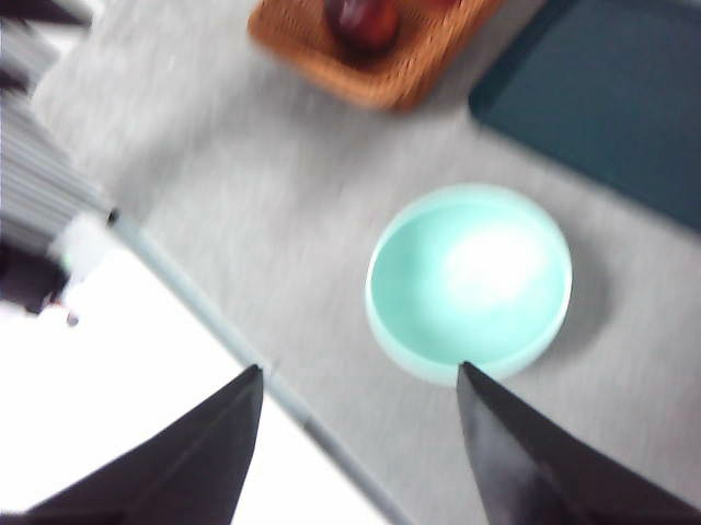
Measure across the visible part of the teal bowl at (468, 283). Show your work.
True span ~ 11.6 cm
Opposite edges: (366, 284), (571, 284)
Apparent span = 571 - 366 = 205 px
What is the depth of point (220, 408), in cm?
9.7
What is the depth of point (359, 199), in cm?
40.8
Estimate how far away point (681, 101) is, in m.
0.34
